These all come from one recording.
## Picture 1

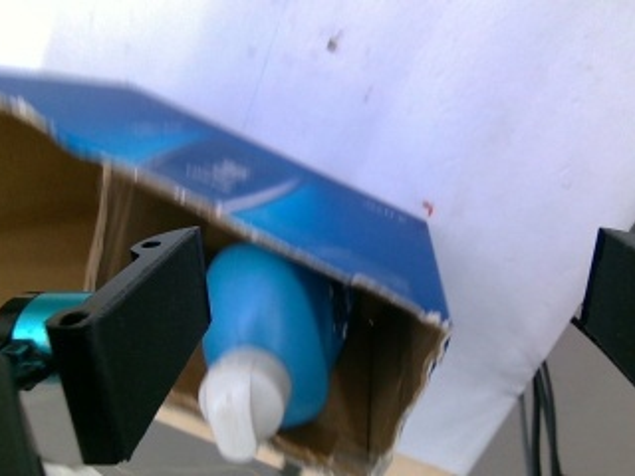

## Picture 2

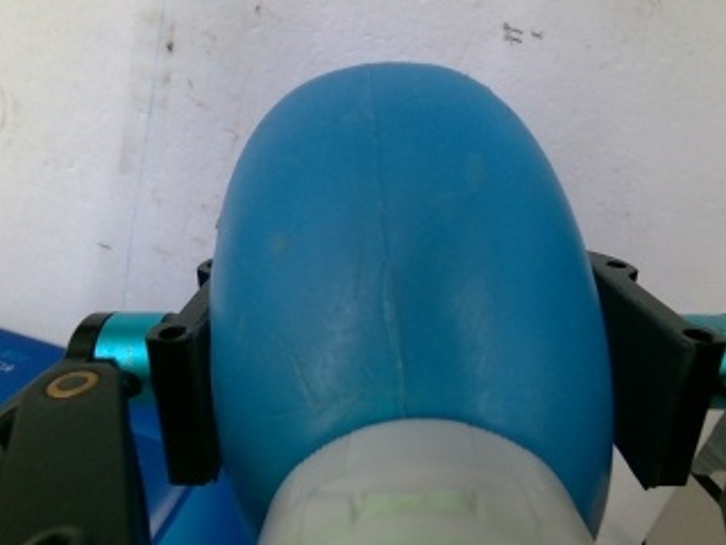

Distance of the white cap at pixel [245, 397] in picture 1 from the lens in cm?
Roughly 16.0 cm.
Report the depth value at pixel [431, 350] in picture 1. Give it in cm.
Roughly 17.6 cm.
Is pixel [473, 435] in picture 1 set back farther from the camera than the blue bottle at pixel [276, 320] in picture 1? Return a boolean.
True
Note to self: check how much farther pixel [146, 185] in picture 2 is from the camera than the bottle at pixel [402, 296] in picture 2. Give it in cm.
Roughly 15.0 cm.
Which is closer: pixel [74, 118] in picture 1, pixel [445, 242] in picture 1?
Pixel [74, 118] in picture 1.
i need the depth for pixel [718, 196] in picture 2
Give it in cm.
Roughly 21.0 cm.
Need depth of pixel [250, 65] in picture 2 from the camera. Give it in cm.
Roughly 20.1 cm.
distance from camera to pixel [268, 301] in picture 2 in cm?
Roughly 7.2 cm.
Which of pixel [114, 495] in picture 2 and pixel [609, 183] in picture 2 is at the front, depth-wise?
Pixel [114, 495] in picture 2.
